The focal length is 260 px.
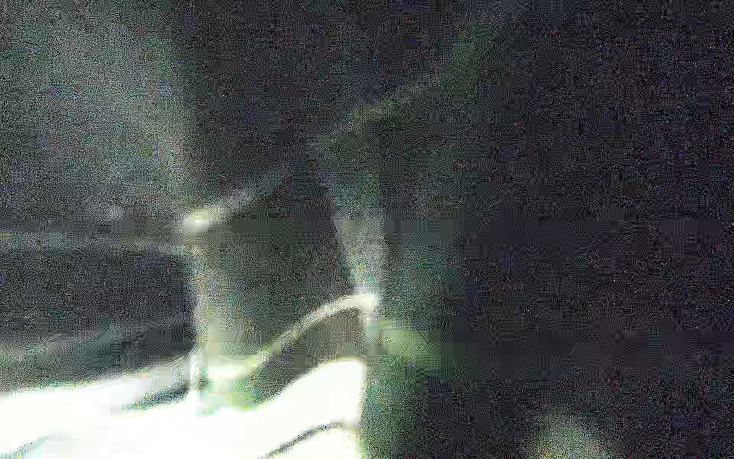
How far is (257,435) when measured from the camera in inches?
2.40

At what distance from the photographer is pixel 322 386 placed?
2.63 inches

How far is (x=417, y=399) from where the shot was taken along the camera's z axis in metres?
0.04

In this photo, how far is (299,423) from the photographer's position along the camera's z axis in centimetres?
6.4

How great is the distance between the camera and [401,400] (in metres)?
0.05

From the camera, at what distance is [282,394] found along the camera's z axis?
6.7 cm

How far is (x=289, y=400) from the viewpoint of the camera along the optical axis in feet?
0.21
